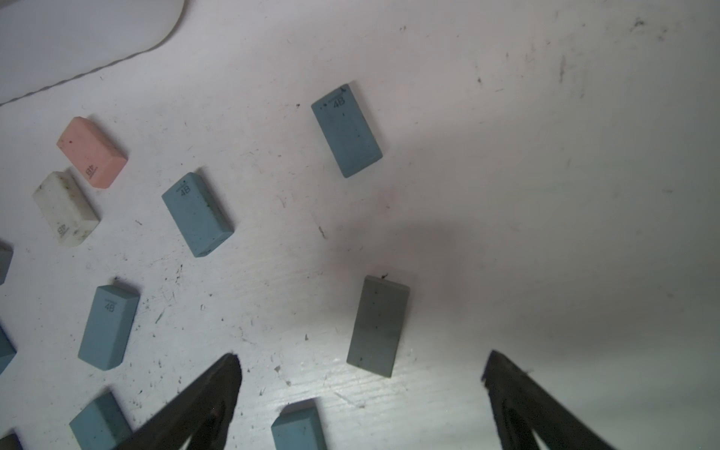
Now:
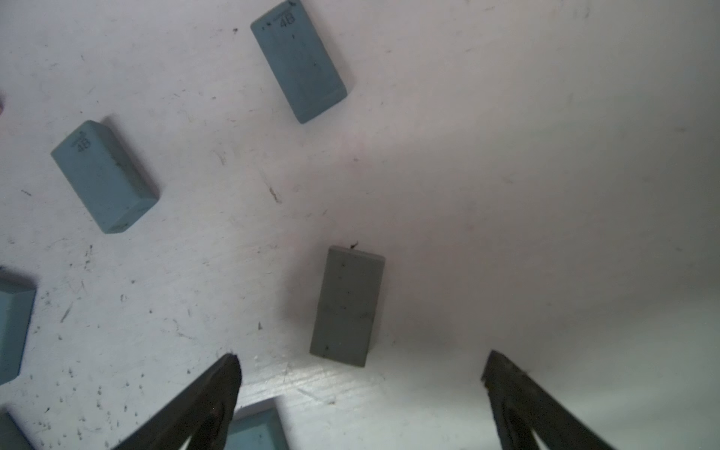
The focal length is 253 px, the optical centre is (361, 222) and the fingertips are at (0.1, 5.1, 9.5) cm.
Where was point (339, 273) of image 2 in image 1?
[373, 299]
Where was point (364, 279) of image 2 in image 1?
[392, 304]
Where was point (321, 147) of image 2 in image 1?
[360, 196]
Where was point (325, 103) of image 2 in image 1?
[365, 163]
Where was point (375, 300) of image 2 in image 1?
[401, 322]
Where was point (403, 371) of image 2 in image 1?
[423, 384]
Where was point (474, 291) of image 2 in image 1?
[484, 319]
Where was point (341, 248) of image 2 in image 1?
[374, 278]
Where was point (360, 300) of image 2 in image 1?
[389, 321]
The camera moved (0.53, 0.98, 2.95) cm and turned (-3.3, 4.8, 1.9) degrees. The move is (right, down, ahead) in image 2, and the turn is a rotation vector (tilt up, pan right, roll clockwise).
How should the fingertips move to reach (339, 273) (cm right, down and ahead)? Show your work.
Same point in image 1: (373, 299)
Lens distortion: small
Without the rotation = (373, 299) rotated by (3.3, -4.8, -1.9) degrees = (354, 283)
Parallax in x = 354 − 339 = 15 px
Pixels from centre = 354 − 361 = -7 px
Depth = (focal length × move right − pixels from centre × move ahead) / parallax = (253 × 0.53 − (-7) × 2.95) / 15 = (134.09 − (-20.65)) / 15 = 154.74 / 15 = 10.3 cm
Right of the camera ≈ -0.9 cm
Down from the camera ≈ 1.9 cm
Offset = (right, down, depth) − fingertips = (-0.9, 1.9, 10.3) − (0.1, 5.1, 9.5) = (-1.0, -3.2, 0.8) cm
Would closing now pinch that exact spot? no
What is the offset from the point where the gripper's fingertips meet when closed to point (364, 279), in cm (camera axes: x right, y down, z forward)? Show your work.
Same point in image 1: (392, 304)
Lens distortion: small
Without the rotation = (392, 304) rotated by (3.3, -4.8, -1.9) degrees = (373, 287)
Parallax in x = 373 − 364 = 9 px, too small to triangulate
Depth ≈ 11.0 cm
Right of the camera ≈ 0.1 cm
Down from the camera ≈ 2.3 cm
Offset = (right, down, depth) − fingertips = (0.1, 2.3, 11.0) − (0.1, 5.1, 9.5) = (0.0, -2.8, 1.5) cm
Would closing now pinch that exact spot? no
